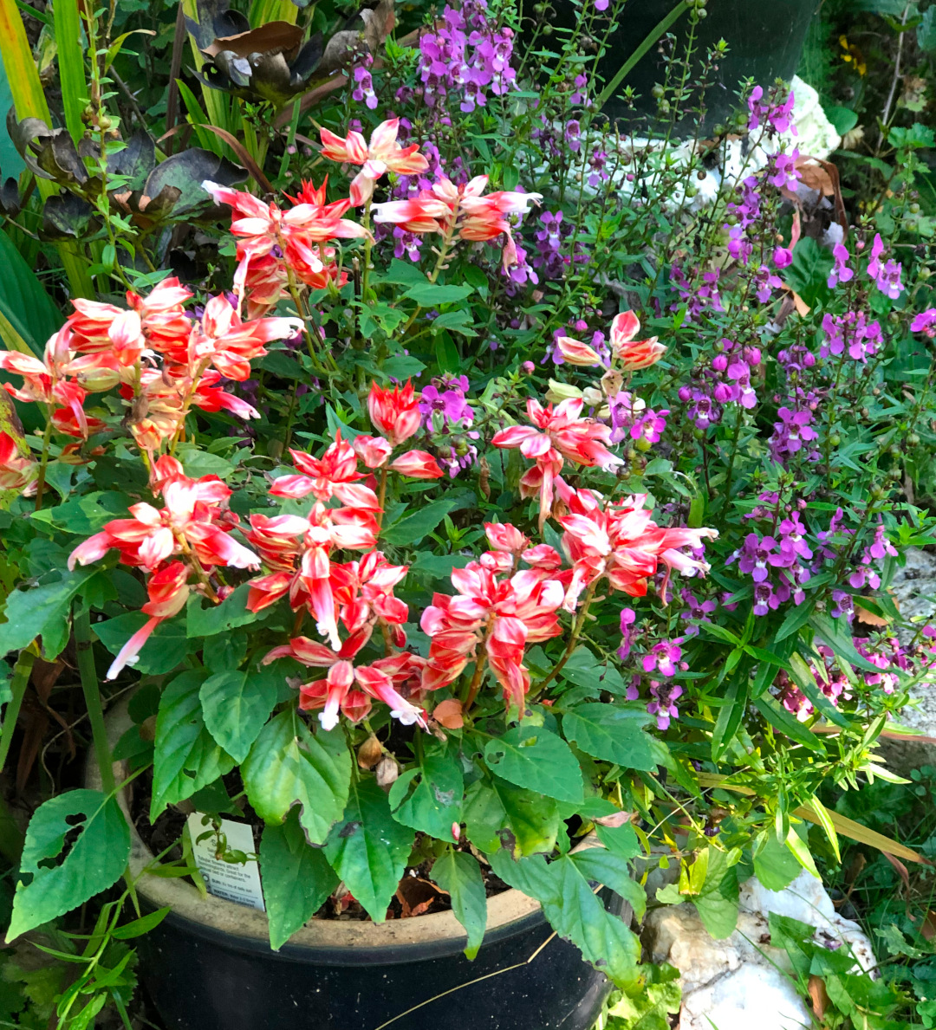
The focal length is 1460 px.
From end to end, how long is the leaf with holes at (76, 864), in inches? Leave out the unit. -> 3.5
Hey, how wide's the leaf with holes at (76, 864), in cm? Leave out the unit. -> 5.0
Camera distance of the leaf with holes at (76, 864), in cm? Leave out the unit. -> 72.8
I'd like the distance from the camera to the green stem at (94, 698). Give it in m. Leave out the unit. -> 0.790
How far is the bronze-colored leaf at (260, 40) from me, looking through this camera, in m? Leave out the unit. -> 0.858
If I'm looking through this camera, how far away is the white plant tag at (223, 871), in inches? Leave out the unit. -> 32.3
